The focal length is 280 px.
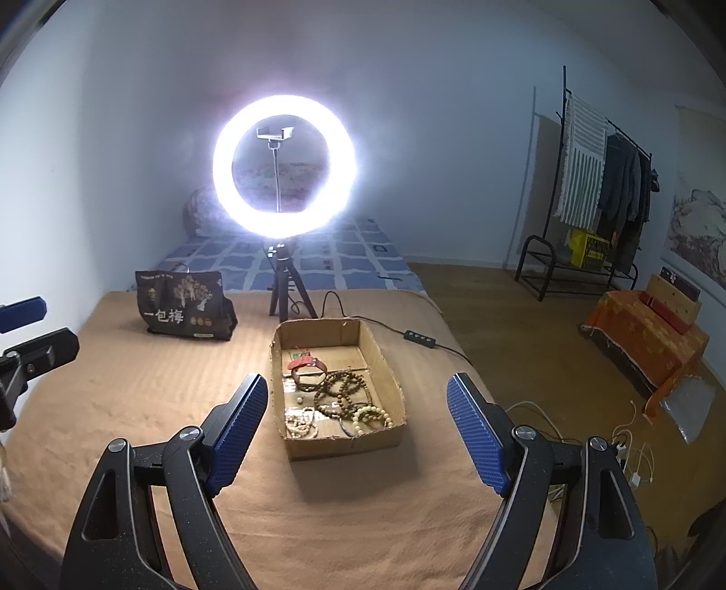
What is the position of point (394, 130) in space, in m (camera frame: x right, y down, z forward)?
(0.235, -1.056, 1.483)

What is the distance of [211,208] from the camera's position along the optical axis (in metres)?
1.11

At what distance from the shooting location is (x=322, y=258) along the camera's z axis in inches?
40.20

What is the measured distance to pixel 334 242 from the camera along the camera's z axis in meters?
1.20

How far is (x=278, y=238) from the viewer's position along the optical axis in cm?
51.6

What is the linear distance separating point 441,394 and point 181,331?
540 millimetres

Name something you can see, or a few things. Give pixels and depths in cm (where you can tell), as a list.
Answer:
- red strap (304,361): 42.4 cm
- inline controller (419,338): 58.3 cm
- small tripod (285,290): 53.6 cm
- lit ring light (284,172)
- dark wooden bead strand (343,390)

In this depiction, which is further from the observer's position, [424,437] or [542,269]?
[542,269]

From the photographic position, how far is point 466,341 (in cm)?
117.3

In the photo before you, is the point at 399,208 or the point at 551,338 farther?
the point at 399,208

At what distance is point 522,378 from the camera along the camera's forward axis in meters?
0.95

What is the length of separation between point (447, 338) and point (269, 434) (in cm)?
43.4

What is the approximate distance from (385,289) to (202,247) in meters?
0.82

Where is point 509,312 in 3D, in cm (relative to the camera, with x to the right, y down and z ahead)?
(87.0, 5.9, 142.4)

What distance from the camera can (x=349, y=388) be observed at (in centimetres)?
45.3

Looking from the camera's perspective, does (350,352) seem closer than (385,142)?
Yes

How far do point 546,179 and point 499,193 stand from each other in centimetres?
51.0

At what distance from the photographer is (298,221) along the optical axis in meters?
0.48
